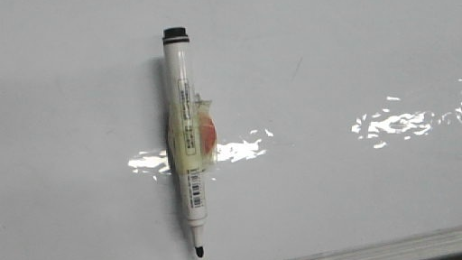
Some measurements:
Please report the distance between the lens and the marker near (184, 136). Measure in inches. 10.2 inches
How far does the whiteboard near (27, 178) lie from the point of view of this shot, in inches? 10.8 inches
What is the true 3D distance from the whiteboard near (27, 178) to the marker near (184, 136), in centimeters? 10.0 centimeters
